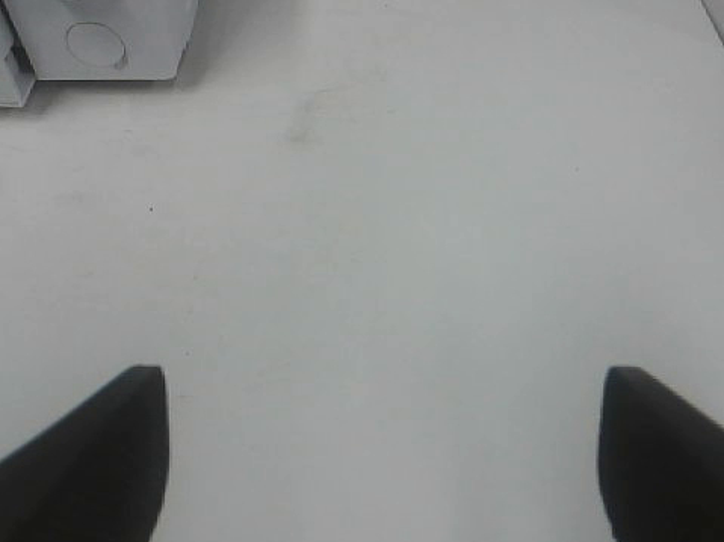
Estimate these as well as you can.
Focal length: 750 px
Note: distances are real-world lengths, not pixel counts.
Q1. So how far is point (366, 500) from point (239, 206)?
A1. ~0.195 metres

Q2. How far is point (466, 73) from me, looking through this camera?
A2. ~0.532 metres

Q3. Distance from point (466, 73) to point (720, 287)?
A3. ~0.227 metres

